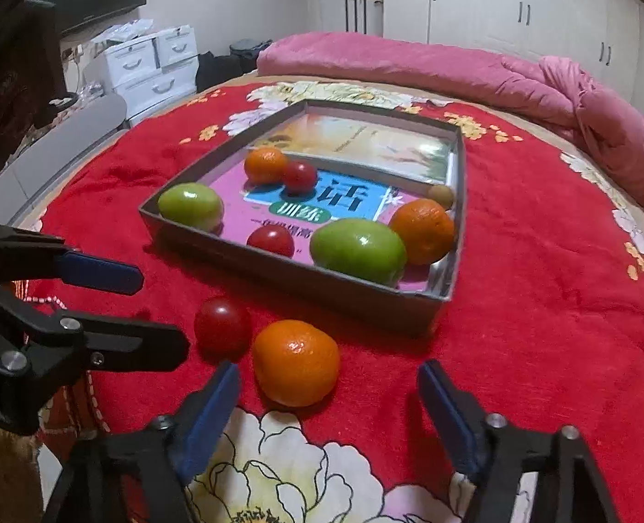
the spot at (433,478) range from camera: 0.088 m
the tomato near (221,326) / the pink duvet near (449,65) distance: 0.764 m
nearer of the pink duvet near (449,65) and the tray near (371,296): the tray
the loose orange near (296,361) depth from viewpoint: 0.114 m
